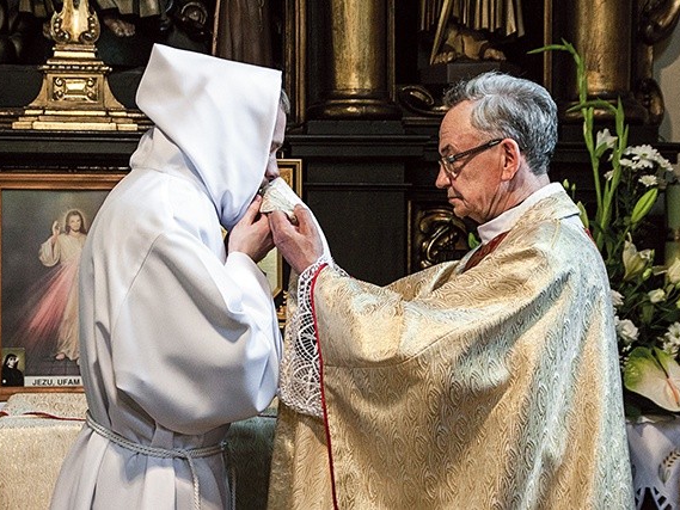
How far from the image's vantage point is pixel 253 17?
16.8 ft

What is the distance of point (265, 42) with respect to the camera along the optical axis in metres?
5.19

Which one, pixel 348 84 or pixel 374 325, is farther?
pixel 348 84

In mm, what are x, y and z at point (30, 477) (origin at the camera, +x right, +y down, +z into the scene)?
(-860, 617, 3679)

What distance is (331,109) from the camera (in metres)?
5.09

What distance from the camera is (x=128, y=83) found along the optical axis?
538 cm

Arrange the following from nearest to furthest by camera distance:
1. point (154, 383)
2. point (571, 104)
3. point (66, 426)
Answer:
point (154, 383) → point (66, 426) → point (571, 104)

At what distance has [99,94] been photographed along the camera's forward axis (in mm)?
4948

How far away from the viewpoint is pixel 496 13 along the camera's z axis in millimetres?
5421

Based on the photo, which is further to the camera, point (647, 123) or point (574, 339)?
point (647, 123)

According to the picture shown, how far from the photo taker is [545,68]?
5.46 metres

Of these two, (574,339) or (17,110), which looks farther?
(17,110)

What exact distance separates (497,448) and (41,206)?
2.20 meters

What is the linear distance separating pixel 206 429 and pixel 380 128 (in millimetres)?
2401

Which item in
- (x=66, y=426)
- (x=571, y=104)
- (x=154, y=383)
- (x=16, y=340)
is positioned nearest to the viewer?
(x=154, y=383)

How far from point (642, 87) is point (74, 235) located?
2590 mm

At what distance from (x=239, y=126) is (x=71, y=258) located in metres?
1.80

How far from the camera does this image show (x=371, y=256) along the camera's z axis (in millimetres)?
5003

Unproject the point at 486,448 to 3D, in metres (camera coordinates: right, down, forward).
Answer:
(0.33, 0.43, 2.95)

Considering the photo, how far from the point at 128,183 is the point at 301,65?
2530 mm

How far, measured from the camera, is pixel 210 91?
2.93m

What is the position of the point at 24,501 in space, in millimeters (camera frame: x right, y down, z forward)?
(-875, 683, 3675)

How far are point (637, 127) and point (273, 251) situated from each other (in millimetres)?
1596
